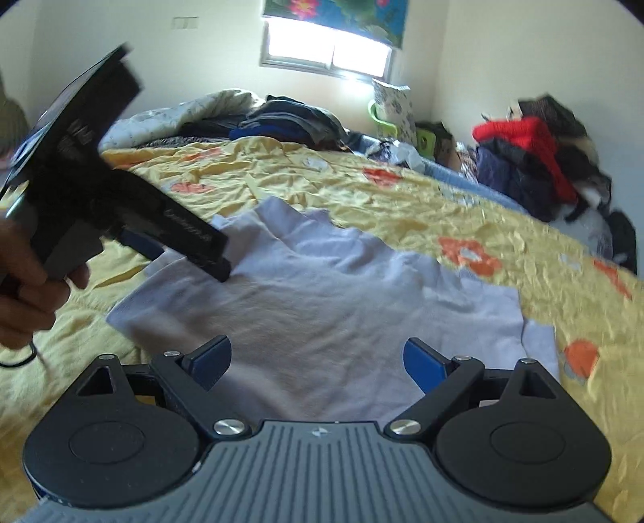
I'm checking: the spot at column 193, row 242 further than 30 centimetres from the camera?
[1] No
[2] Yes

[1] No

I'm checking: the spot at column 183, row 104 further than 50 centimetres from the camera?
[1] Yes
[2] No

[1] Yes

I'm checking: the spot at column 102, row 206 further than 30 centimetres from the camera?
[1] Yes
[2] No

[2] No

